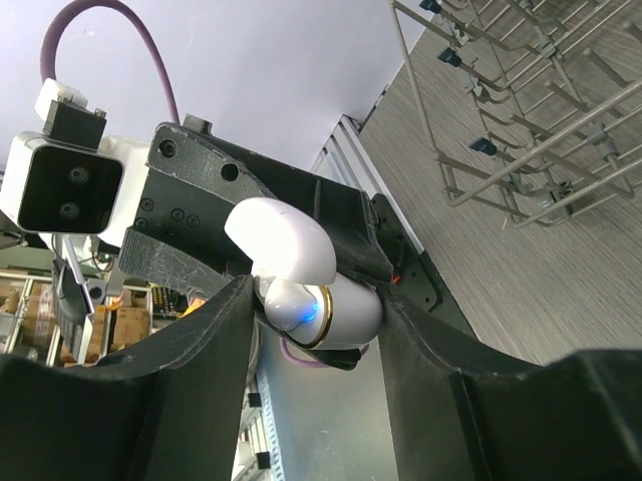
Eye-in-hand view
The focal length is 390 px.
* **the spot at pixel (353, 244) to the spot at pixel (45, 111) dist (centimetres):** 16.2
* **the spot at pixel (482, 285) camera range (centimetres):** 40.8
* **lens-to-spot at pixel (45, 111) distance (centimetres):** 18.6
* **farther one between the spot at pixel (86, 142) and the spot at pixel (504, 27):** spot at pixel (504, 27)
